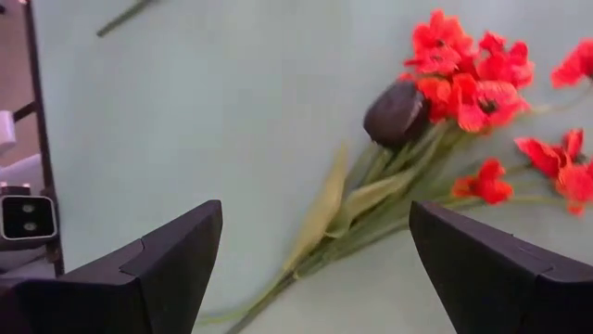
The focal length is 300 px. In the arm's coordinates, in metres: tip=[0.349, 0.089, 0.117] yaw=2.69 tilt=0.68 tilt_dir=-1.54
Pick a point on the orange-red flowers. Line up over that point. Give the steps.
Orange-red flowers: pixel (473, 69)
Going straight down, the gripper lands at: (362, 225)
Error right in the picture ~ 0.075 m
Error up in the picture ~ 0.100 m
Picture right, in the arm's axes = (cos(yaw), sin(yaw)) = (cos(2.69), sin(2.69)) = (-0.900, 0.436)
Picture up, in the arm's axes = (-sin(yaw), cos(yaw)) = (-0.436, -0.900)
Move = error right * picture right + error up * picture up = 0.075 * (-0.900, 0.436) + 0.100 * (-0.436, -0.900) = (-0.111, -0.057) m
Target = tip + move = (0.349, 0.089) + (-0.111, -0.057) = (0.238, 0.032) m
Distance to move = sqrt((-0.111)**2 + (-0.057)**2) = 0.125 m
Already lined up (within 0.02 m)? 0.125 >= 0.02, so no
